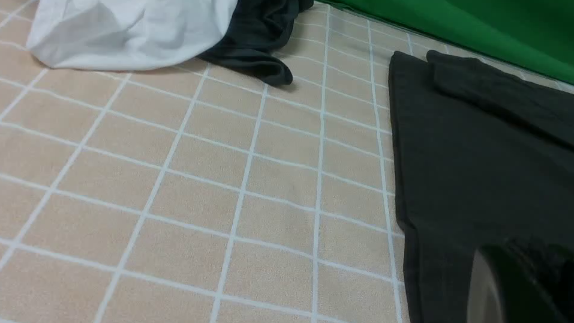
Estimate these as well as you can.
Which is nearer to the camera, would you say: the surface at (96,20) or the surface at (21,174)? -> The surface at (21,174)
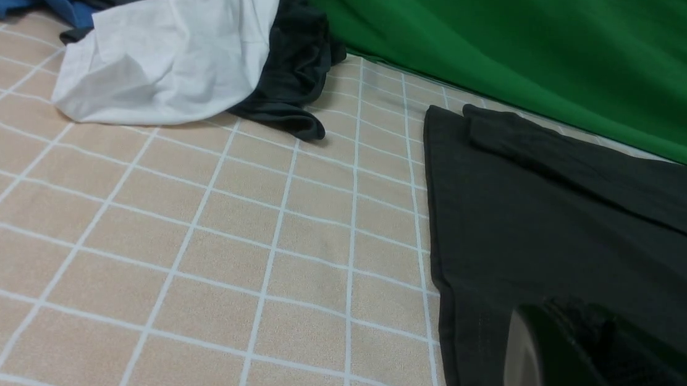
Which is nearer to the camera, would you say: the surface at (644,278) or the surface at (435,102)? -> The surface at (644,278)
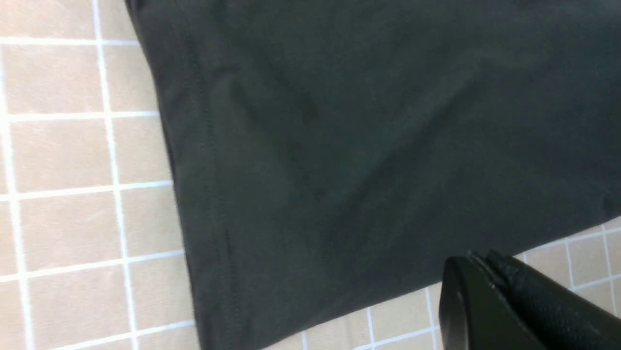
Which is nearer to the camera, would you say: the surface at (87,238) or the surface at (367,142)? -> The surface at (87,238)
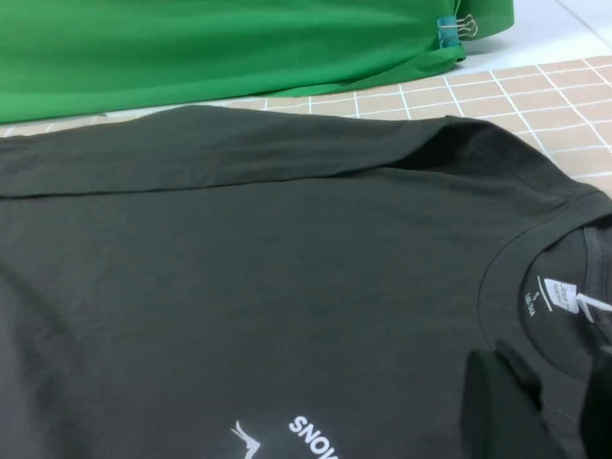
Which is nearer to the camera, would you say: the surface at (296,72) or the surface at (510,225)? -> The surface at (510,225)
